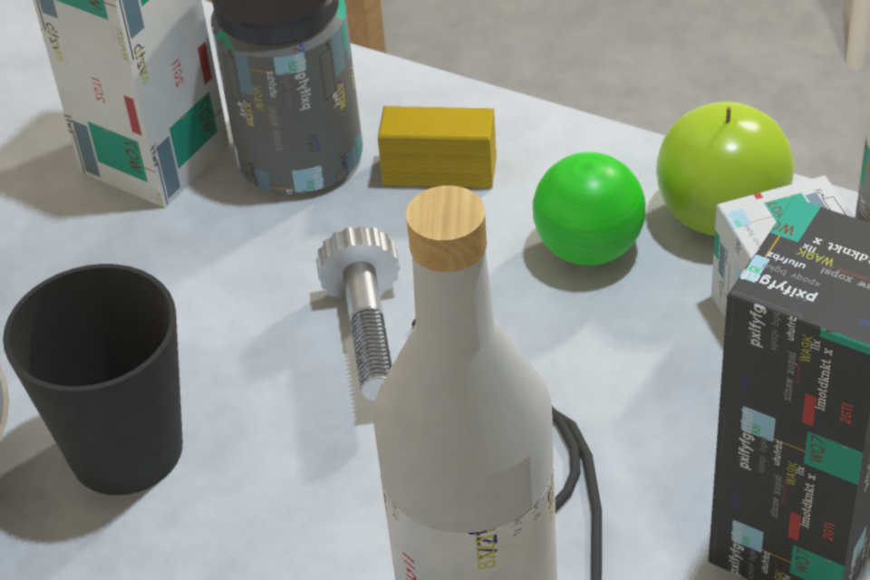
[INFO] sensor-to-cup at (100, 346) distance: 0.999 m.
[INFO] the bottle at (463, 418)-the point at (24, 191) closer to camera: The bottle at (463, 418).
[INFO] depth of the bolt at (362, 285): 1.042 m.
[INFO] the ball at (589, 208) distance from lens: 1.040 m.
[INFO] the point at (356, 284) depth value: 1.043 m.
[INFO] farther item, the point at (4, 262) vs the point at (827, 380): The point at (4, 262).
[INFO] the point at (238, 425) observed depth: 1.019 m.
